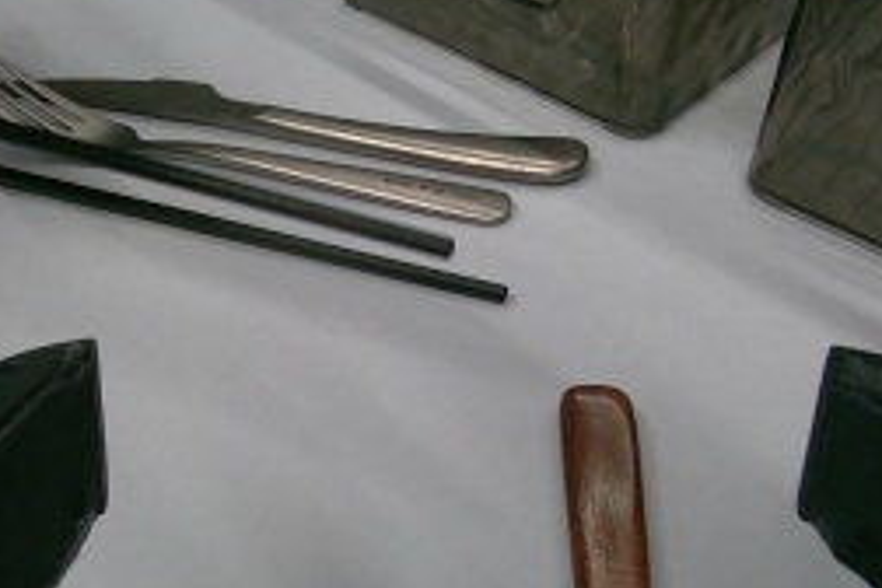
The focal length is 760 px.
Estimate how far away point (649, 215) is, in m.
0.208
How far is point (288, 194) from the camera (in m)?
0.235
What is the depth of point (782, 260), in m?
0.191
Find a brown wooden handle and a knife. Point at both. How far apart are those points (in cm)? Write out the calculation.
Brown wooden handle: pixel (600, 425), depth: about 16.1 cm
Knife: pixel (512, 159), depth: about 22.4 cm
Gap in the image plane: about 6.9 cm
Depth gap = 22.4 - 16.1 = 6.3 cm
Straight-line distance = sqrt(gap in the image plane^2 + depth gap^2) = sqrt(6.9^2 + 6.3^2) = 9.3 cm
